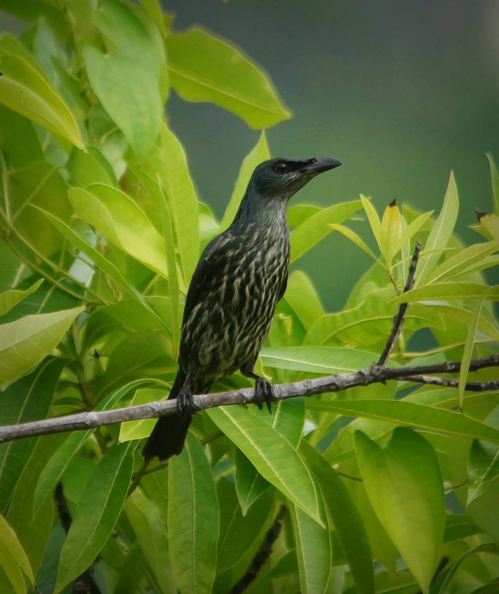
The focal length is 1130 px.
camera depth of the bird at (234, 295) (cm) = 69.9
camera depth of the point at (4, 273) (cm) = 63.5
camera depth of the sunlit leaf at (222, 78) (cm) = 67.4
camera depth of the point at (205, 77) (cm) = 67.6
camera depth of the green leaf at (180, 201) (cm) = 61.6
camera depth of the point at (275, 432) (cm) = 55.3
the point at (233, 255) range from camera (cm) = 69.8
